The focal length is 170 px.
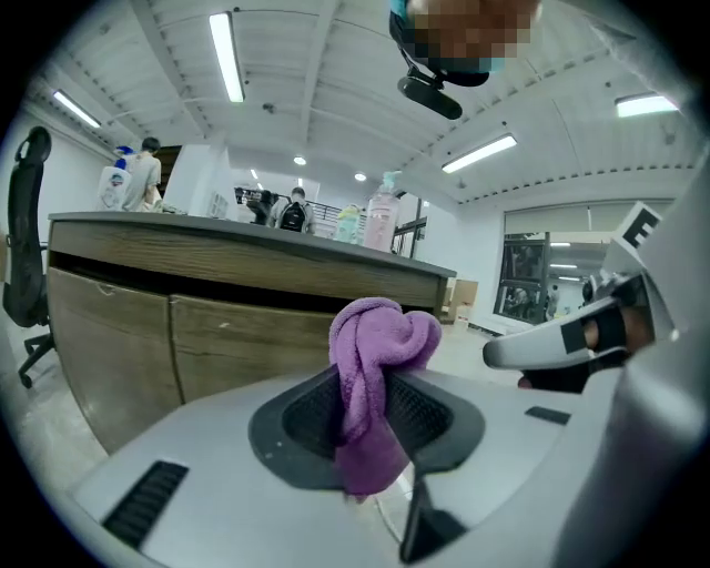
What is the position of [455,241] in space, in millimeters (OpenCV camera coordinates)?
(2404, -1050, 3739)

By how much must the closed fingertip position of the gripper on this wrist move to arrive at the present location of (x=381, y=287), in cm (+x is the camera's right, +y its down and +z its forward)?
(2.3, -4.8, 10.8)

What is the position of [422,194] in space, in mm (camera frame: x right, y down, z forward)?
(1398, -1941, 3274)

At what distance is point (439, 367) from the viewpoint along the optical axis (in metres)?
1.455

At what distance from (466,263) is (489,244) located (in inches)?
26.37

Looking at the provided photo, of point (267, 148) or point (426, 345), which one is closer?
point (426, 345)

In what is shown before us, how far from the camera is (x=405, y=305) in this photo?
241 mm

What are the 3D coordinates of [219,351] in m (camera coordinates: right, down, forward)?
(-0.166, 0.081, 0.160)

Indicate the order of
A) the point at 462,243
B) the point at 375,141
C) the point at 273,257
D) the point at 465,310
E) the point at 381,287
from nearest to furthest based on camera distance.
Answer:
the point at 273,257
the point at 381,287
the point at 375,141
the point at 465,310
the point at 462,243

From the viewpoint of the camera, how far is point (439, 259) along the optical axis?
13.658 feet

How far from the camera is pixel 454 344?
2.119 meters

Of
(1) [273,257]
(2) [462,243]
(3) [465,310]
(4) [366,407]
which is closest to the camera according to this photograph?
(4) [366,407]

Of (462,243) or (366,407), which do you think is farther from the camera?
(462,243)

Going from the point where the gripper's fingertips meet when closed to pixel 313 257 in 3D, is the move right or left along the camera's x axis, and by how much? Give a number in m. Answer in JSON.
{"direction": "left", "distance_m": 0.058}

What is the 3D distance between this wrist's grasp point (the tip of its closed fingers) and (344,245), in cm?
12.6

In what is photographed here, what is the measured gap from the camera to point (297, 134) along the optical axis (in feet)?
6.956

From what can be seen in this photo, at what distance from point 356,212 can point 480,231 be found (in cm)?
385.0

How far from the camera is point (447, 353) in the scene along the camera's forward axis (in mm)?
1808

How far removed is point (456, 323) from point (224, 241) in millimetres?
3632

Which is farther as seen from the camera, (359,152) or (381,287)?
(359,152)

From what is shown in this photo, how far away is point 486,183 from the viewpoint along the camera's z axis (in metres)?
2.501

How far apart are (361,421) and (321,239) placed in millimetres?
167

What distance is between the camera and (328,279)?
0.635 ft

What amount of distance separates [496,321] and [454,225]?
2466 millimetres

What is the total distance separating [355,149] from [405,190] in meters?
1.296

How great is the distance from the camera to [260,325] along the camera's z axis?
0.577 feet

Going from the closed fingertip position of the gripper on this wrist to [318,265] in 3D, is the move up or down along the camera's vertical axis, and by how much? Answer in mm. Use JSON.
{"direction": "up", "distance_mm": 74}
